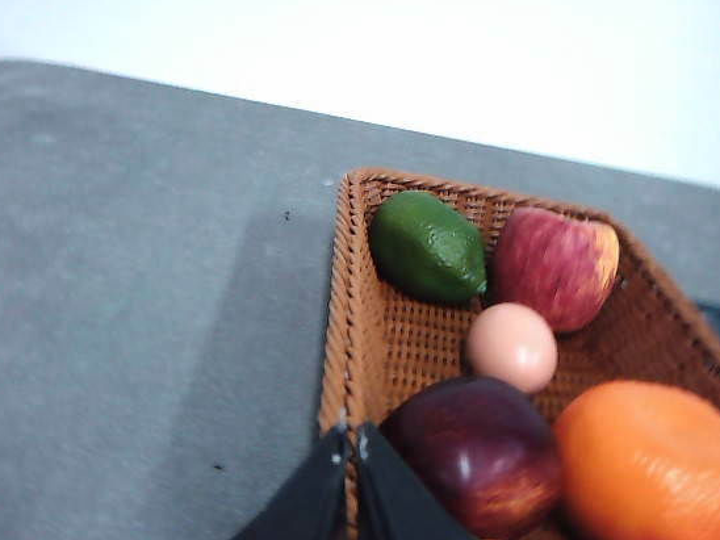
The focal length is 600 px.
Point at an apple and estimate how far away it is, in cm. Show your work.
Position in the image: (555, 260)
Edge pixels: (494, 258), (612, 284)
Apparent size = sqrt((612 - 494)^2 + (284 - 258)^2) = 121 px
Physical size ≈ 6.7 cm
Distance from the camera = focal length * physical size / apparent size = 600 * 6.7 / 121 = 33.2 cm
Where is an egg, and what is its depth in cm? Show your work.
Position in the image: (511, 344)
Edge pixels: (470, 327), (556, 361)
Apparent size = sqrt((556 - 470)^2 + (361 - 327)^2) = 92 px
Physical size ≈ 4.5 cm
Distance from the camera = focal length * physical size / apparent size = 600 * 4.5 / 92 = 29.3 cm
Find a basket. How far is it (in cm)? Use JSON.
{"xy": [390, 344], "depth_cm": 33.4}
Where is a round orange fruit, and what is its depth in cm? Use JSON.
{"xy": [660, 469], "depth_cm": 21.0}
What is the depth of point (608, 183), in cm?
68.6
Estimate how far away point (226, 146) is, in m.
0.561
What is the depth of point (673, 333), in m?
0.321
